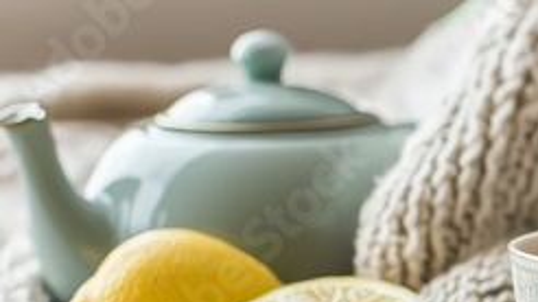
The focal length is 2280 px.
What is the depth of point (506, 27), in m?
0.71
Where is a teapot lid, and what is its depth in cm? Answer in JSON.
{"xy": [261, 97], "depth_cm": 73.5}
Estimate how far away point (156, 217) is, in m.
0.71
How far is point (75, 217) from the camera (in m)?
0.72
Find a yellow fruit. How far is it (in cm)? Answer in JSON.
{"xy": [167, 298], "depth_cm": 67.0}
